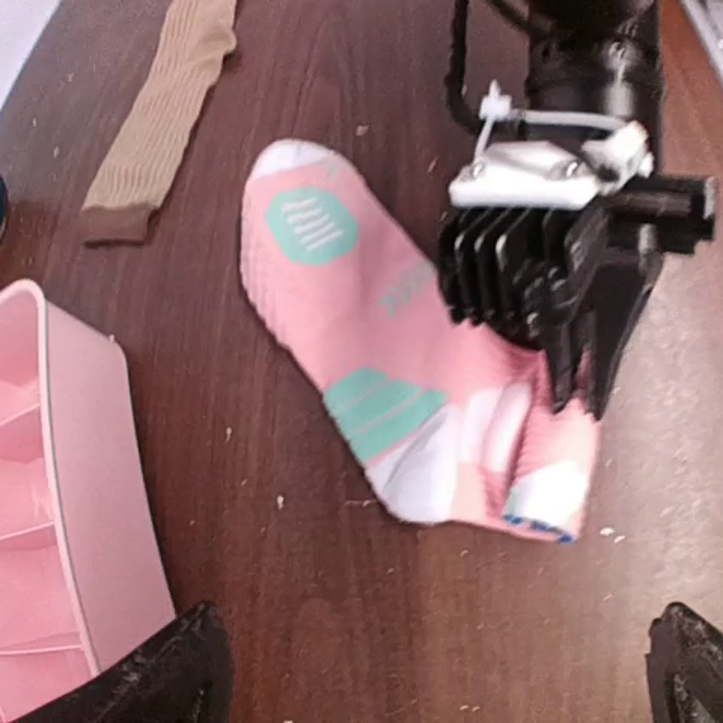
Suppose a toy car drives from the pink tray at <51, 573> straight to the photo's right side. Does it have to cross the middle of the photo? yes
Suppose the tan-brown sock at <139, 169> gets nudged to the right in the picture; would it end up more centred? yes
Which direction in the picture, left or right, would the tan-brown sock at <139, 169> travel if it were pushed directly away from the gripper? left
